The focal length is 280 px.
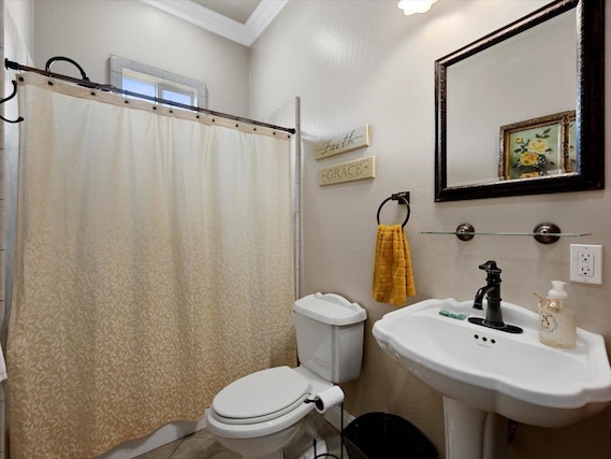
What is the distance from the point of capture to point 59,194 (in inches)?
50.8

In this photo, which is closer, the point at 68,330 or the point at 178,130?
the point at 68,330

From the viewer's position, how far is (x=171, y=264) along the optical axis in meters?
1.54

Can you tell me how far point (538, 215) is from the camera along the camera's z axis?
3.00ft

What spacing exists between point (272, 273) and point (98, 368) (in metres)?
1.00

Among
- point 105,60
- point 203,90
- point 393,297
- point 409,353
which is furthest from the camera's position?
point 203,90

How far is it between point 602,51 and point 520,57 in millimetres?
217

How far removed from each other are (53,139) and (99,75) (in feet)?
3.28

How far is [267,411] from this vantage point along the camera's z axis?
113 centimetres

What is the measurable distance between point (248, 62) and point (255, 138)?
48.0 inches

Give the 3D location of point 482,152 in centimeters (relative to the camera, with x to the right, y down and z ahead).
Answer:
(67, -29, 106)

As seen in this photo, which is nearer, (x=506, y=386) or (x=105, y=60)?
(x=506, y=386)

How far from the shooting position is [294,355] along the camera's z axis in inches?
77.5

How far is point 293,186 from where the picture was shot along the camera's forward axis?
203cm

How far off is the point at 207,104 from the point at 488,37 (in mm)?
2043

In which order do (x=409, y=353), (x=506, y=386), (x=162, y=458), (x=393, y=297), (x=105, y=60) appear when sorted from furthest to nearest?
(x=105, y=60) > (x=162, y=458) > (x=393, y=297) > (x=409, y=353) > (x=506, y=386)

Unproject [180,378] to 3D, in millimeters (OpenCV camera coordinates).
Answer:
(-694, 831, 1586)

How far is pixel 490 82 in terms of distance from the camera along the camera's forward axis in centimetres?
104

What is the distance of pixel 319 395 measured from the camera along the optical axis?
4.03 feet

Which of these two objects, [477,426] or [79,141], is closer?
[477,426]

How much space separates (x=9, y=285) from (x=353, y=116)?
5.99 feet

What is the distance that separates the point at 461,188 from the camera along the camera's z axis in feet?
3.61

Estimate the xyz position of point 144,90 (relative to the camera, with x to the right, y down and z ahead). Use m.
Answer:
(-1.21, -1.04, 2.15)
